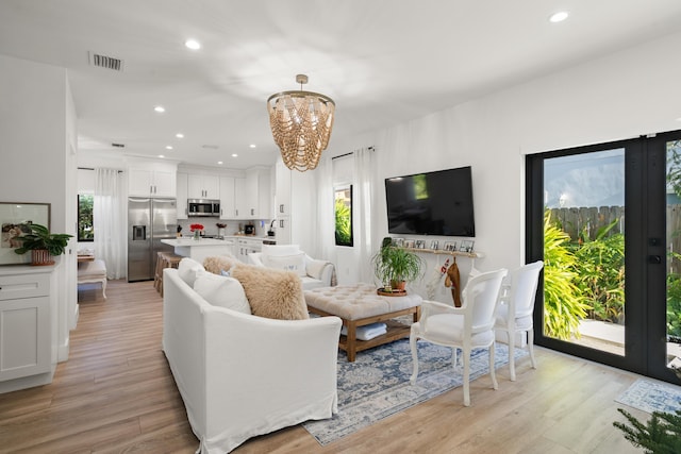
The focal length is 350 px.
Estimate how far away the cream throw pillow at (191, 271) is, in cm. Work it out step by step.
Endpoints: (178, 262), (197, 276)
True size ≈ 18.8 cm
Size in pixels = √((197 − 178)² + (276 − 262)²) = 24 px
Distance from the camera = focal length × true size ÷ size in pixels = 350 × 18.8 ÷ 24 = 274.2 cm
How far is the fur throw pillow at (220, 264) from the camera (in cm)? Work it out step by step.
Endpoints: (202, 263), (238, 263)
True size ≈ 30.1 cm
Size in pixels = 238 − 202 = 36 px
Distance from the camera = focal length × true size ÷ size in pixels = 350 × 30.1 ÷ 36 = 292.6 cm
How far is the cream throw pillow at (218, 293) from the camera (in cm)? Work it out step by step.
Endpoints: (192, 288), (248, 303)
True size ≈ 37.1 cm
Size in pixels = √((248 − 192)² + (303 − 288)²) = 58 px
Distance from the camera = focal length × true size ÷ size in pixels = 350 × 37.1 ÷ 58 = 223.9 cm
